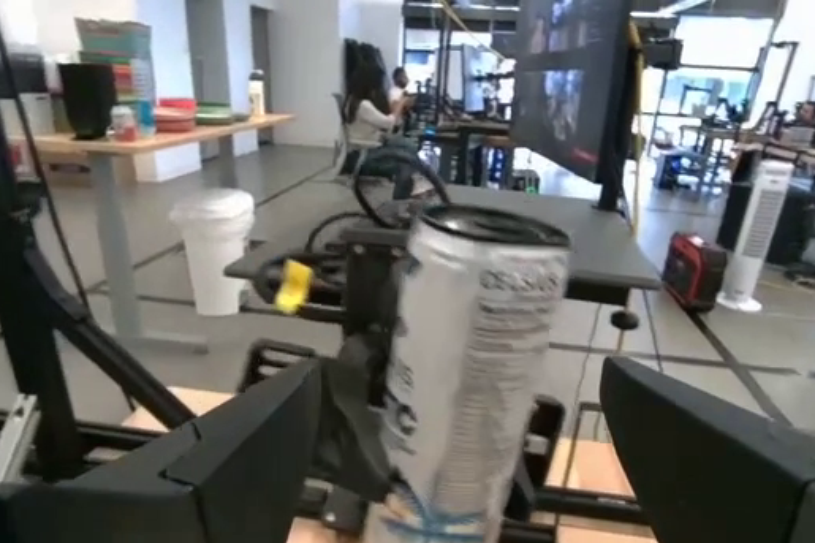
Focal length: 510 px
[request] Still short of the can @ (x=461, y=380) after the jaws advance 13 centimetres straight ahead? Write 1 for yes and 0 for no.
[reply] 0
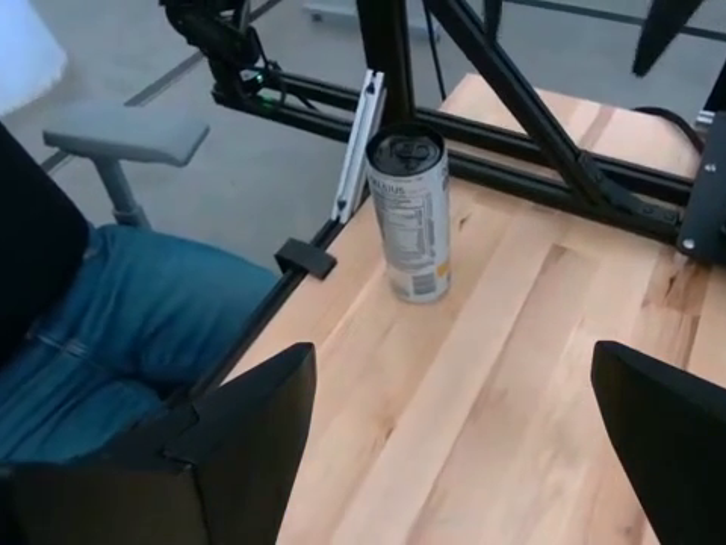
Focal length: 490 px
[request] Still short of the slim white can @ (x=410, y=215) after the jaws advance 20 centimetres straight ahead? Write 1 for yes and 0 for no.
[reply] 1
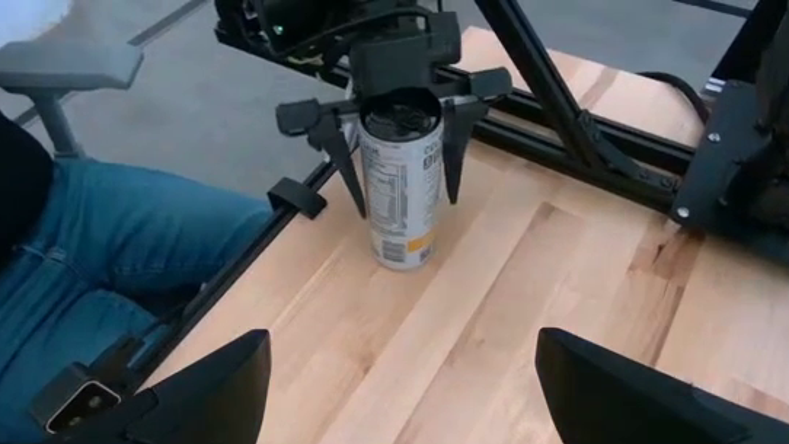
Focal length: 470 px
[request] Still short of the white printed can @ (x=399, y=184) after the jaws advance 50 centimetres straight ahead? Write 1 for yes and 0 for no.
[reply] 0
